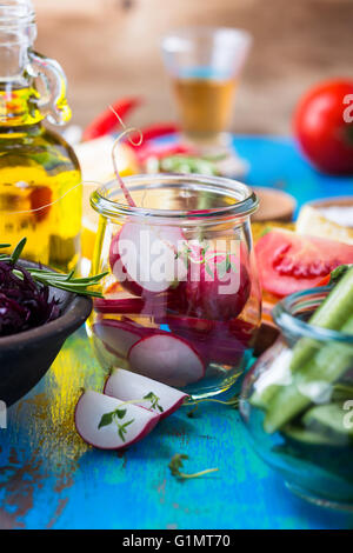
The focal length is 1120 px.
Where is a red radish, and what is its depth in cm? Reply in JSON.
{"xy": [142, 388], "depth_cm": 39.9}
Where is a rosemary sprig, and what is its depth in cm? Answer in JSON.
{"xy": [52, 275], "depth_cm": 40.8}
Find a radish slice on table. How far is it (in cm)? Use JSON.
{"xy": [118, 425], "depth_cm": 38.2}
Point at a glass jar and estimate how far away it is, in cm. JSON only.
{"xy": [175, 280], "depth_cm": 39.7}
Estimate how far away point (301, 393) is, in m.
0.344
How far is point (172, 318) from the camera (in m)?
0.400
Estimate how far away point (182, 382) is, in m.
0.408
